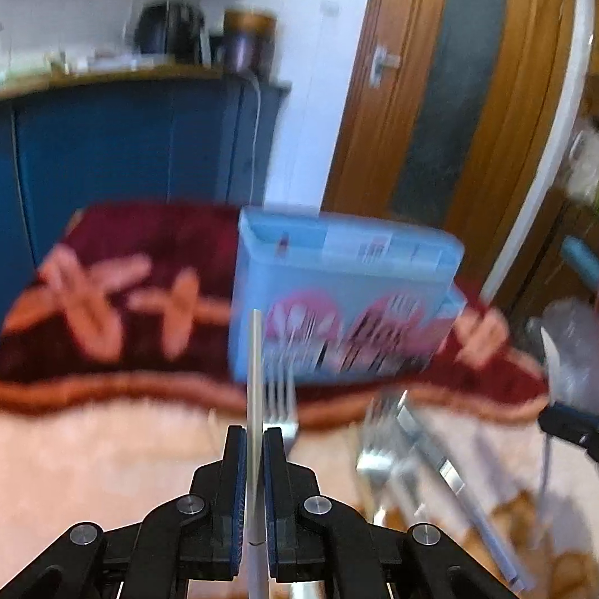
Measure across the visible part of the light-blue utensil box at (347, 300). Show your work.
Actual size ≈ 13.2 cm
Edges: (342, 383), (354, 217)
Size in pixels = sqrt((354 - 342)^2 + (383 - 217)^2) = 166 px
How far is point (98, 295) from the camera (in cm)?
29.9
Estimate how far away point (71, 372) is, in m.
0.234
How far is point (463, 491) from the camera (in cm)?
20.9
